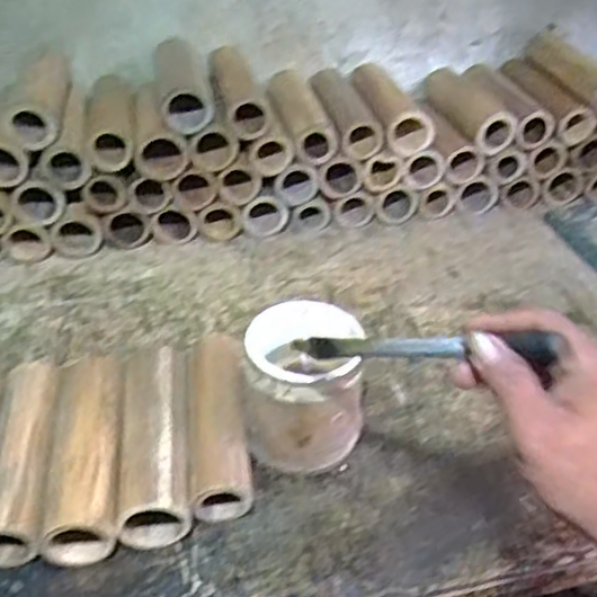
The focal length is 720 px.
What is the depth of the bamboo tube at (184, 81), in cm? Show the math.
Edges: (172, 38), (191, 135)
True size ~ 11.5 cm
Size in the image = sqrt((191 - 172)**2 + (135 - 38)**2) = 99 px
Distance = focal length * true size / size in the image = 720 * 11.5 / 99 = 83.6 cm
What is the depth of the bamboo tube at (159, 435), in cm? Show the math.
Edges: (155, 349), (155, 549)
True size ~ 17.2 cm
Size in the image = 549 - 349 = 200 px
Distance = focal length * true size / size in the image = 720 * 17.2 / 200 = 61.9 cm
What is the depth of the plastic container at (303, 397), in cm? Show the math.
Edges: (303, 299), (303, 473)
True size ~ 15.1 cm
Size in the image = 473 - 299 = 174 px
Distance = focal length * true size / size in the image = 720 * 15.1 / 174 = 62.5 cm
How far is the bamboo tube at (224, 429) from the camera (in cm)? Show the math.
Edges: (217, 334), (222, 520)
True size ~ 16.5 cm
Size in the image = sqrt((222 - 217)**2 + (520 - 334)**2) = 186 px
Distance = focal length * true size / size in the image = 720 * 16.5 / 186 = 63.9 cm
